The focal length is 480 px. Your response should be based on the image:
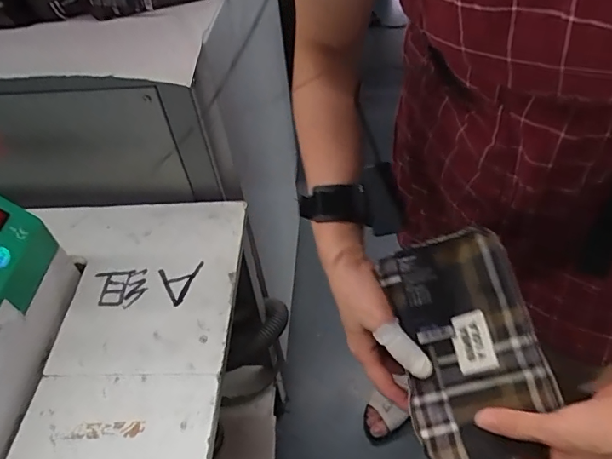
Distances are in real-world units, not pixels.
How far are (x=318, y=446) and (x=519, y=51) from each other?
105.3 cm

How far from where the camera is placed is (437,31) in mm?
329

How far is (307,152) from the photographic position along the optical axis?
0.483 meters

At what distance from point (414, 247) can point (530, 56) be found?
0.215m

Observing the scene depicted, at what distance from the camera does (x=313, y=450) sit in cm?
113.3

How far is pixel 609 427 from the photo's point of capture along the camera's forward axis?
344 mm

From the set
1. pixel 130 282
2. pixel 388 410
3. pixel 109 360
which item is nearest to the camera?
pixel 109 360

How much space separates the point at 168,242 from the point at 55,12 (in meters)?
0.341

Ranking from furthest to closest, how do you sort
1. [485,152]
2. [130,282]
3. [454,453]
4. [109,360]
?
[130,282]
[109,360]
[485,152]
[454,453]

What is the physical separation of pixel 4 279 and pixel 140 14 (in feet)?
1.248

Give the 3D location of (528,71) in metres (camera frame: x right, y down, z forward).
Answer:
(0.145, -0.104, 0.309)

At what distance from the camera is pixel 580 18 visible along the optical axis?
256mm

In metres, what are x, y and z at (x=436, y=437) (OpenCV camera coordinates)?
(0.115, 0.182, 0.423)

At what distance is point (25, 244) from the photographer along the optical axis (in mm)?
539

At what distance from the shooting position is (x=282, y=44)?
4.419ft

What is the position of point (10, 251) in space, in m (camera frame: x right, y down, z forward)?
(-0.321, 0.024, 0.521)

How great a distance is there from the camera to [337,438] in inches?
45.17

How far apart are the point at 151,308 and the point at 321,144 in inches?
11.54

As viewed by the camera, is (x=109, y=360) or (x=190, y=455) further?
(x=109, y=360)

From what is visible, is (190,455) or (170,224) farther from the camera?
(170,224)

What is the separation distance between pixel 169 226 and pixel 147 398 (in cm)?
24.2

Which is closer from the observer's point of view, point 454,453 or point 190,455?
point 454,453

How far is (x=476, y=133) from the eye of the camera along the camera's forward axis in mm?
460
